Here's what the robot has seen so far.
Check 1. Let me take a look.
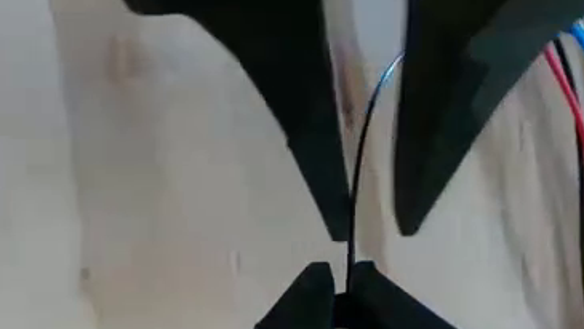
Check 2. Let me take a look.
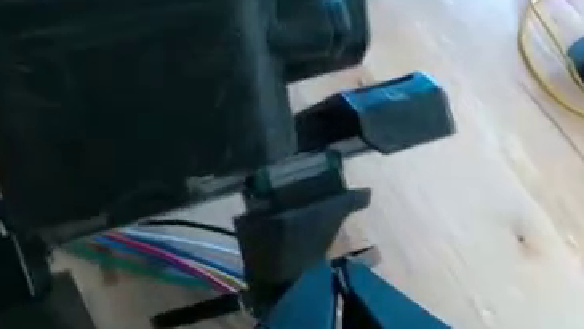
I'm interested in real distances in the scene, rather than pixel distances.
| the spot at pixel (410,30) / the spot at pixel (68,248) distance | 22.7 centimetres. |
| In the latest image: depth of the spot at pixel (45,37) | 7.4 centimetres. |
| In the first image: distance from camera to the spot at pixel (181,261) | 16.3 centimetres. |
